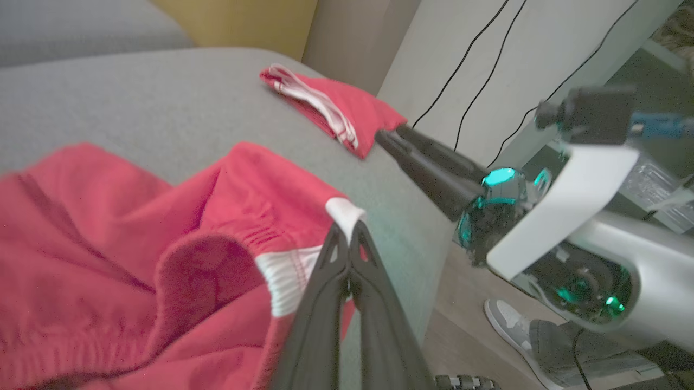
Give me the range from the camera to pixel (x=461, y=137). Use inches. Reply in plain English.
Answer: Pixel (x=461, y=137) has a depth from the camera of 36.6 inches.
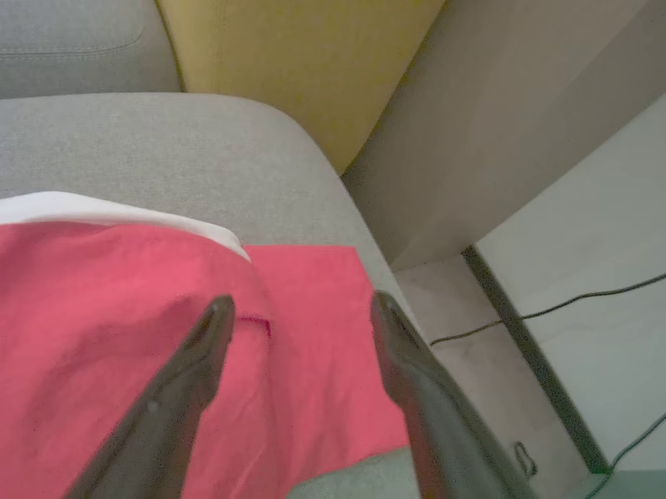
Give me the range from the camera to pixel (x=308, y=170). Use inches. Reply in plain English.
Answer: Pixel (x=308, y=170) has a depth from the camera of 13.6 inches.
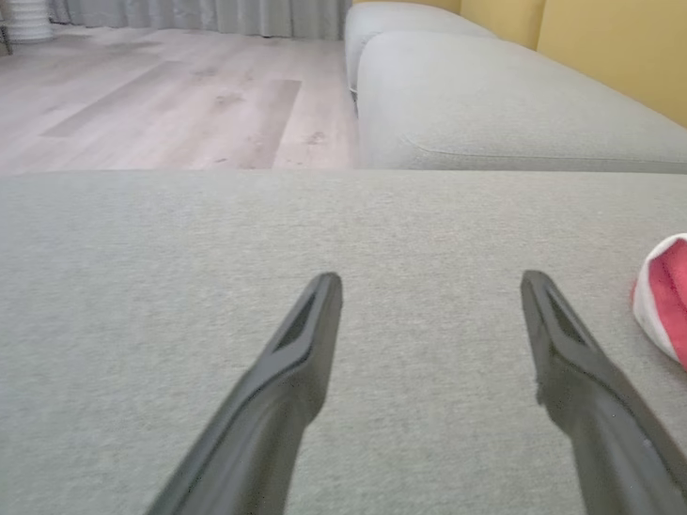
Give me the range from the camera to pixel (x=237, y=256). Use inches. Reply in plain English.
Answer: Pixel (x=237, y=256) has a depth from the camera of 12.0 inches.
